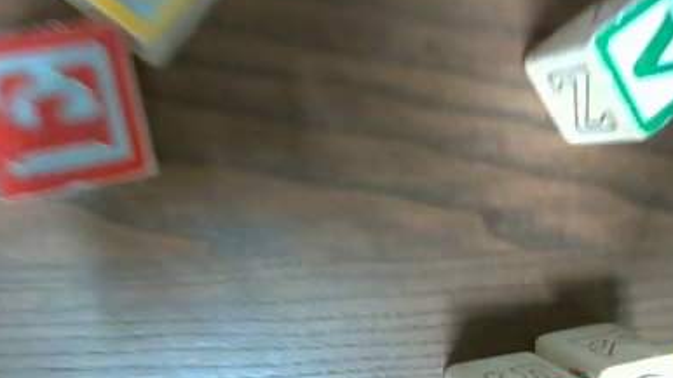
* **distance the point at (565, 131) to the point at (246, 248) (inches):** 3.9
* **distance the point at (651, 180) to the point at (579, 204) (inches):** 1.1
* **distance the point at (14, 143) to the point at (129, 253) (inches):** 1.7
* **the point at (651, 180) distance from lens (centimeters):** 18.0
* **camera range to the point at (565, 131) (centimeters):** 16.8
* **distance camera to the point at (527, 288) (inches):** 6.7
